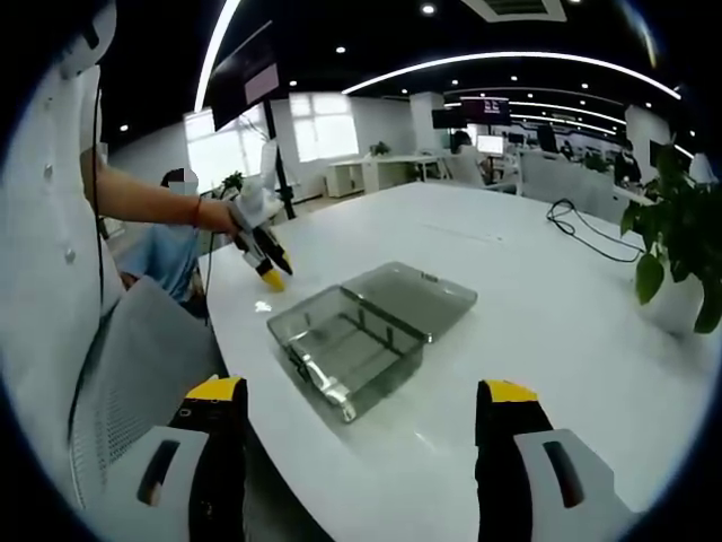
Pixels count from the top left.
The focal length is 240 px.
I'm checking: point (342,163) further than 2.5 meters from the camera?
yes
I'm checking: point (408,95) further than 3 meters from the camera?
yes
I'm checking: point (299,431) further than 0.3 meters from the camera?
no
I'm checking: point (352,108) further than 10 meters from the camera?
no
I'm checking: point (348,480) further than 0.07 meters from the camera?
yes
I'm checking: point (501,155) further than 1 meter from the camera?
yes
